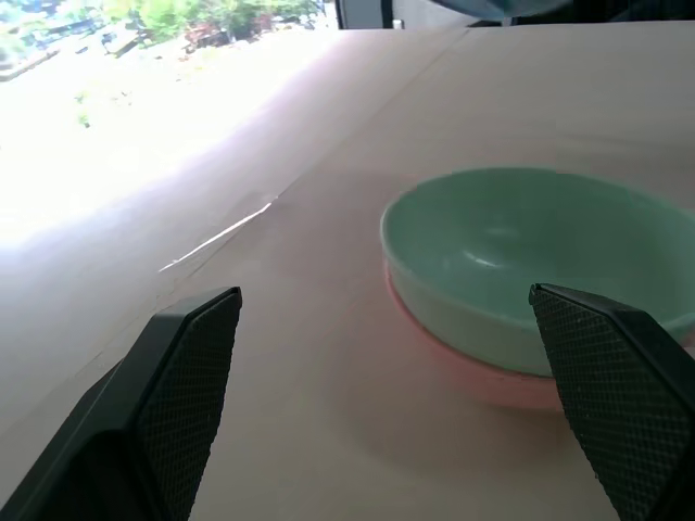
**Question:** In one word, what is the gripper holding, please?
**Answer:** Nothing

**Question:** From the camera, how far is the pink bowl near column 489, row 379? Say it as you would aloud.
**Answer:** One hundred sixty-eight millimetres.

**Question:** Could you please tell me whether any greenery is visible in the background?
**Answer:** Yes, there is some greenery at the upper left.

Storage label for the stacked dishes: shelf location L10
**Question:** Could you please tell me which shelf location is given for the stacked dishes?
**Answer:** Shelf location L10

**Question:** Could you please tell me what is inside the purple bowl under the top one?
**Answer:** The lower bowl is actually pink, not purple, and its inside is hidden by the bowl on top.

